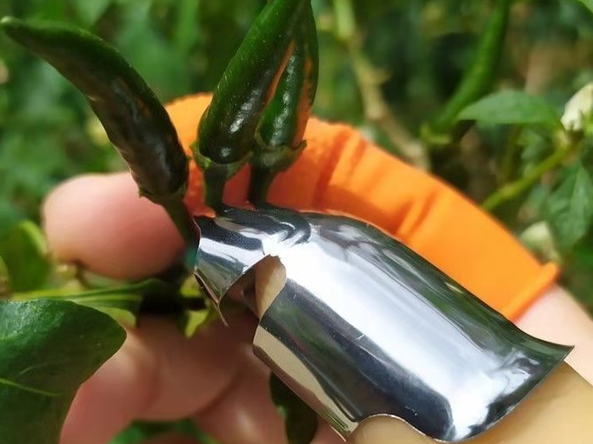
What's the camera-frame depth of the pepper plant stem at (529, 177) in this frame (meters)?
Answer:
0.272 m.
